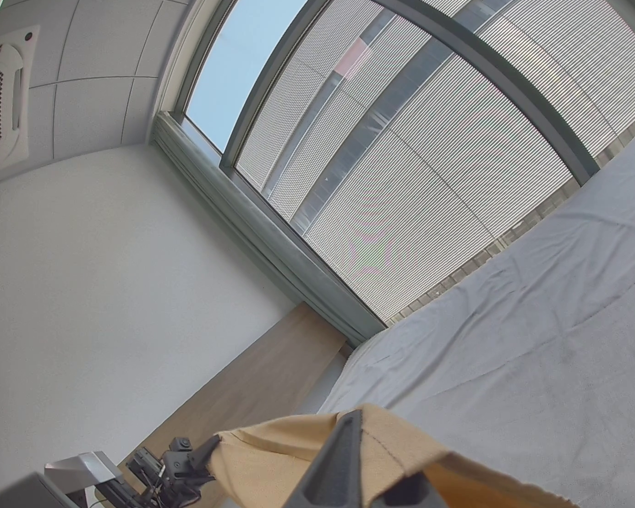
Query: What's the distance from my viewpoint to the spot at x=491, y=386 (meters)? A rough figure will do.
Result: 0.34
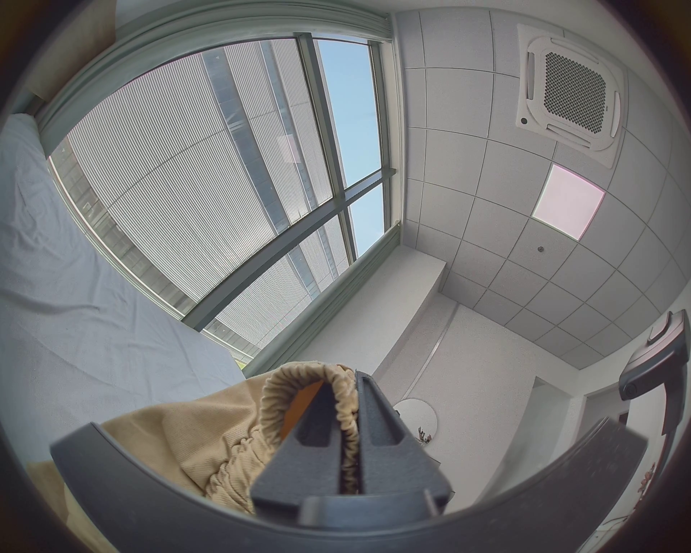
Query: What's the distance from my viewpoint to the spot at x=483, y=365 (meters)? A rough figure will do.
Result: 2.22
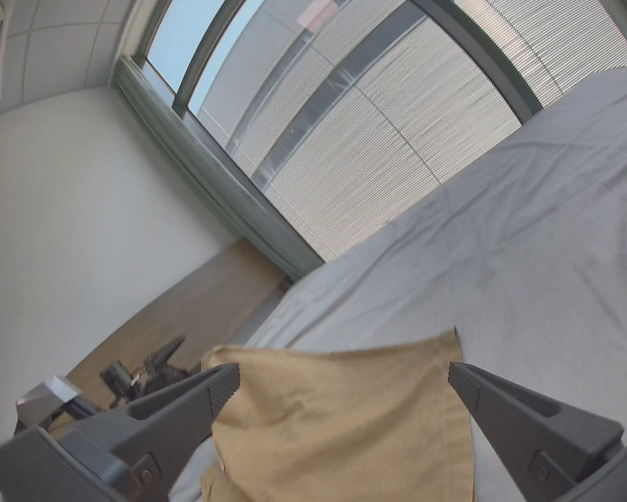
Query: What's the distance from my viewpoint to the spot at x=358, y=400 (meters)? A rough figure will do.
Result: 0.24
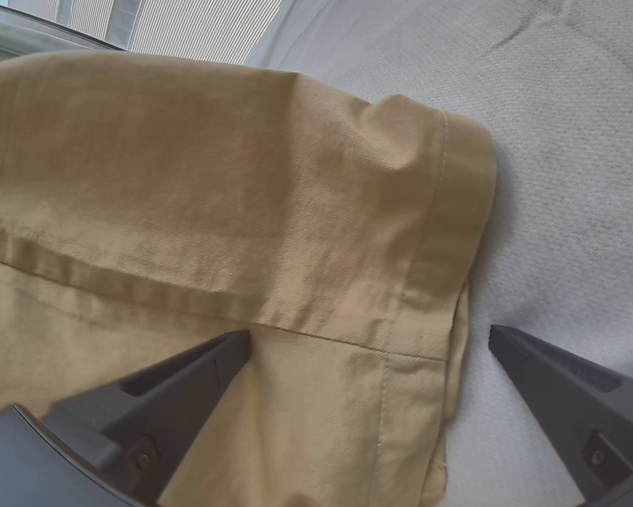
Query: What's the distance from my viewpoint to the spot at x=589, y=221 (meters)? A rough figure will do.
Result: 0.05
